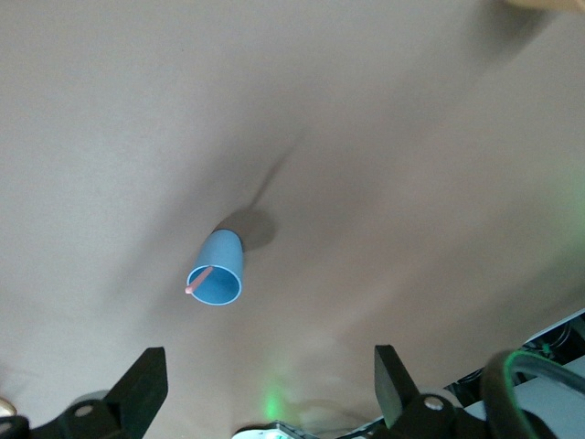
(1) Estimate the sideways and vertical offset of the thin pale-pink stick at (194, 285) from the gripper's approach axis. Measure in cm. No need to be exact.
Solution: left by 12 cm / down by 7 cm
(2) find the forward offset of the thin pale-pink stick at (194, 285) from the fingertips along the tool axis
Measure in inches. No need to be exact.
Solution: 12 in
